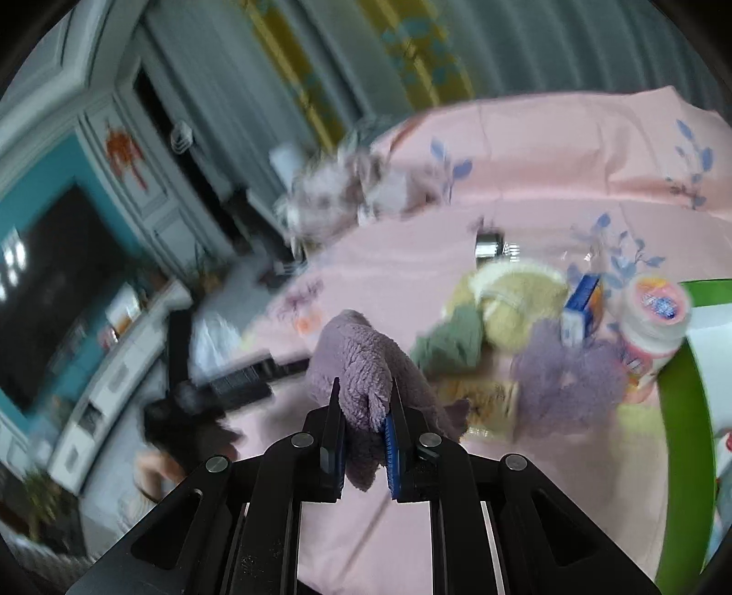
For this photo, is the surface at (x=171, y=218) or the surface at (x=507, y=372) closer to the camera?
(1) the surface at (x=171, y=218)
(2) the surface at (x=507, y=372)

2

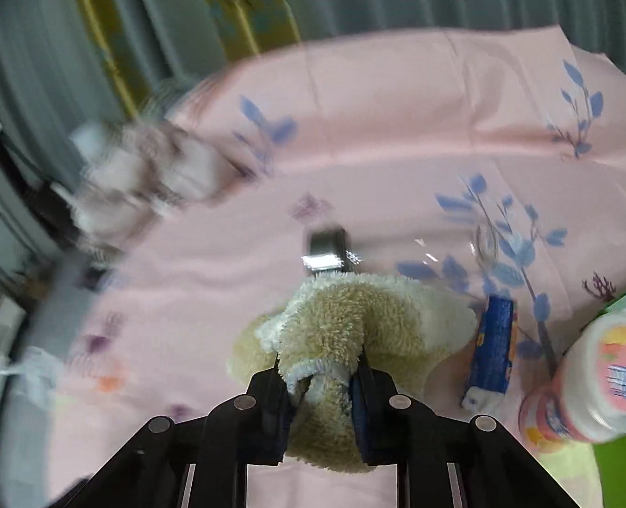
For this photo, is the surface at (x=351, y=499) or the surface at (x=255, y=232) closer to the camera?
(1) the surface at (x=255, y=232)
(2) the surface at (x=351, y=499)

2

